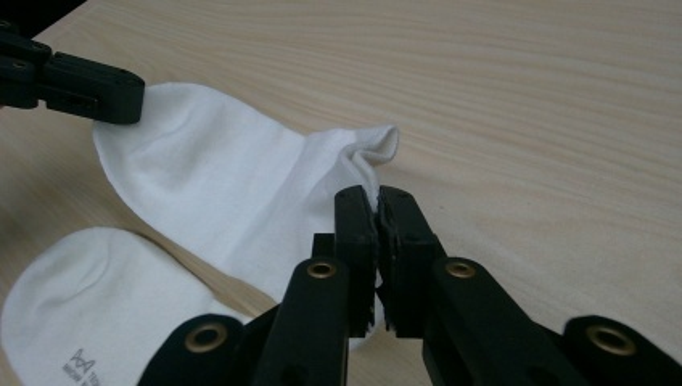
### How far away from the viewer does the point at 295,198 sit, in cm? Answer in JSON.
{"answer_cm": 17.1}

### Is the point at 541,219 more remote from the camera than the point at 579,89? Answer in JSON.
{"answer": false}

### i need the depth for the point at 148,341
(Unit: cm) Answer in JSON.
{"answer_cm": 16.1}

